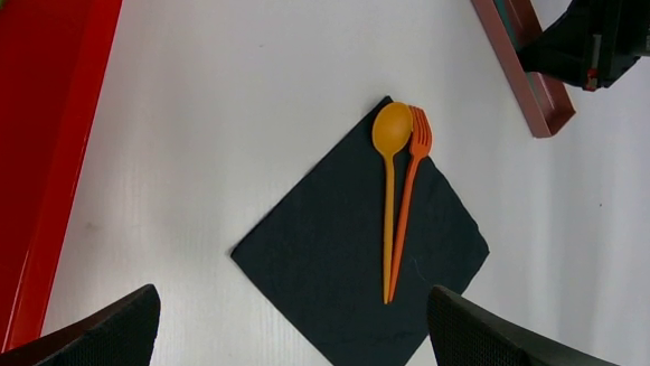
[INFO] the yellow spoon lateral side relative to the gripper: right
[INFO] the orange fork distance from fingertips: 28.2cm
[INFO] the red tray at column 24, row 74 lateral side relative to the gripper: left
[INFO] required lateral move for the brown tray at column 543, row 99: right
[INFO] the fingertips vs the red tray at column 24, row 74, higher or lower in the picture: lower
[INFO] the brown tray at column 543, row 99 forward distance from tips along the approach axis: 32.7cm
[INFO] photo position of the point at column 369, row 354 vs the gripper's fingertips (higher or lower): lower
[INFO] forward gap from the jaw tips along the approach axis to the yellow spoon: 23.2cm
